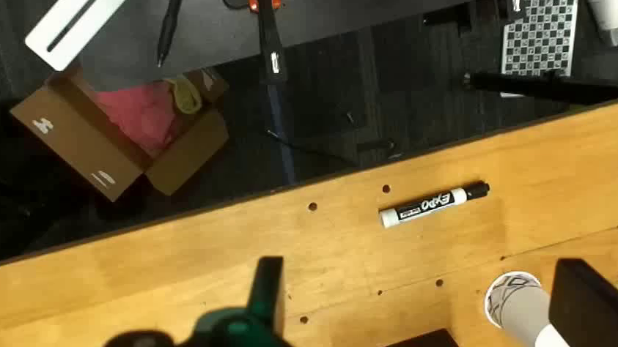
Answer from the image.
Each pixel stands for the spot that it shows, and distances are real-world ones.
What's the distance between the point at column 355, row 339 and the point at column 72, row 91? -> 98.0 cm
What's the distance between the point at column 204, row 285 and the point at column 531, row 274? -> 37.3 cm
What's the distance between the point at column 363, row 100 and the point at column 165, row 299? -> 101.9 cm
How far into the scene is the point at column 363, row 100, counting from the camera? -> 148.6 cm
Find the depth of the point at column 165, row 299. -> 57.3 cm
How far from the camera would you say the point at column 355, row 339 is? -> 60.8 cm
